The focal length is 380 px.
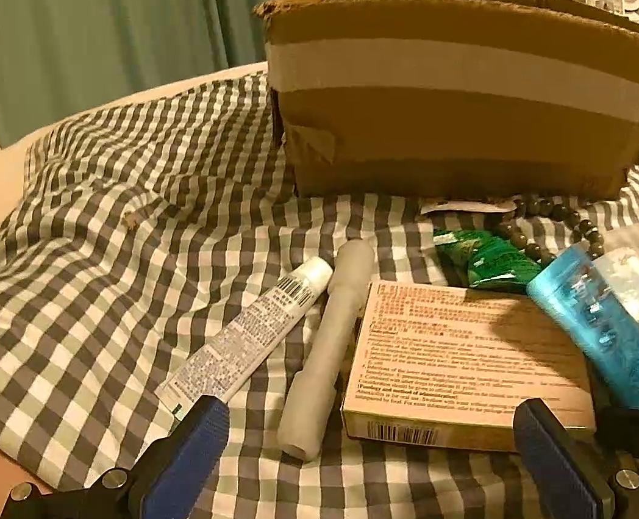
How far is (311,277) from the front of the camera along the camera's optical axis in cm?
20.6

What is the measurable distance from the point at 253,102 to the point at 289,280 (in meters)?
0.325

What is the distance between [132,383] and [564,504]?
17.8 centimetres

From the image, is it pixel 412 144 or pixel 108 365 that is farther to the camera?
pixel 412 144

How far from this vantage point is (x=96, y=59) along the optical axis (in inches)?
38.00

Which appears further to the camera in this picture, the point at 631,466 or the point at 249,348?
the point at 249,348

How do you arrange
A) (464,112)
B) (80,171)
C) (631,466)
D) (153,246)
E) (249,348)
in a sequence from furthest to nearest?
(80,171) → (153,246) → (464,112) → (249,348) → (631,466)

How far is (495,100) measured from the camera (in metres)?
0.194

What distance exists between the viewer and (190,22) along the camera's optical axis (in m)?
1.660

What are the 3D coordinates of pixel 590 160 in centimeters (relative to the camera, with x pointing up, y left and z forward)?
(7.8, -19.1, 21.3)

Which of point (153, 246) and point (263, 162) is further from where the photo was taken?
point (263, 162)

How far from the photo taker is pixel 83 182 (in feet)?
0.909

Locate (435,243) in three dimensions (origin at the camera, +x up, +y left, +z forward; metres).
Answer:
(0.010, -0.069, 0.217)

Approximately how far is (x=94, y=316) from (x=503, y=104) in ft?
0.847

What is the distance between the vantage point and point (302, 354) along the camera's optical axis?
7.31 inches

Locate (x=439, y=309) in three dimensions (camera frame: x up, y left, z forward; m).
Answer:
(-0.022, -0.054, 0.162)

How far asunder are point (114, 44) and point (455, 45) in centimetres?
137.5

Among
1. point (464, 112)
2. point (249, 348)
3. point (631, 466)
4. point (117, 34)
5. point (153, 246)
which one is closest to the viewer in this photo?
point (631, 466)

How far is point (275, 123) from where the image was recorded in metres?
0.251

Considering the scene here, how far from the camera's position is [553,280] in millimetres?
144

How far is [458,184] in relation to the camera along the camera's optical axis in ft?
0.810

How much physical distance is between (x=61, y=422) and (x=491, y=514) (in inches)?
6.75

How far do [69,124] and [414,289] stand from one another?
439 mm
